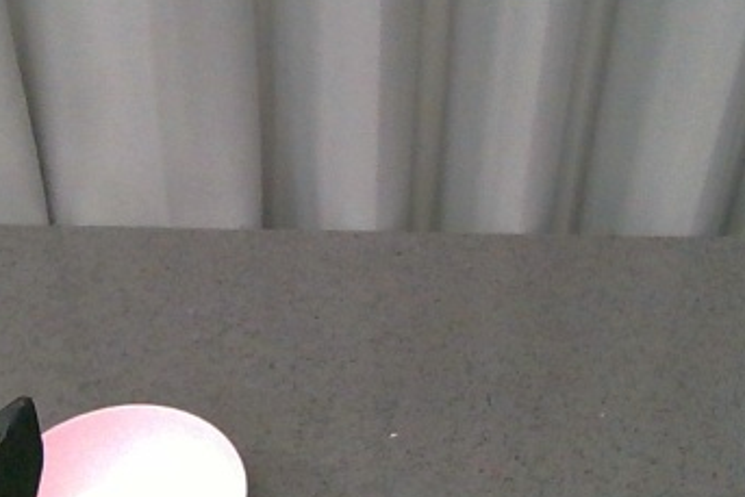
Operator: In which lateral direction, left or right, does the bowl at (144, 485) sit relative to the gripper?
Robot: left
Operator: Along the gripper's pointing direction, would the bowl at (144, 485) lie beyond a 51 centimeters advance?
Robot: no
